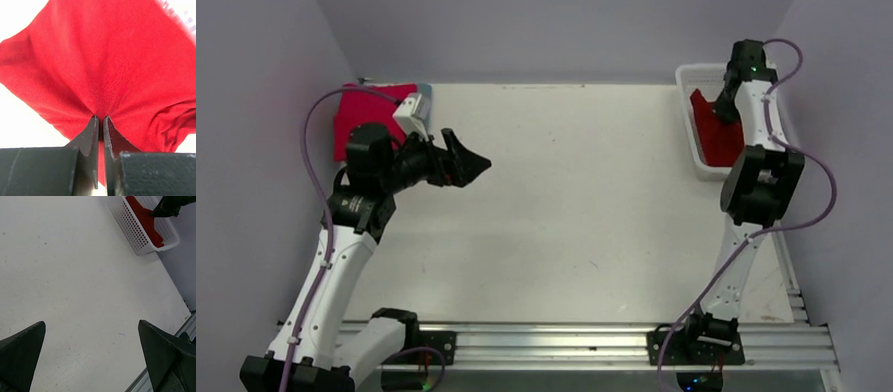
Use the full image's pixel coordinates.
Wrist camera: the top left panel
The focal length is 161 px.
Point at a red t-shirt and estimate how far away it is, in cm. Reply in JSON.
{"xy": [103, 61], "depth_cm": 16.7}
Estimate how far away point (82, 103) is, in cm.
16.7
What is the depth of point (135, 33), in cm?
16.8
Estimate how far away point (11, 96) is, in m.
0.23
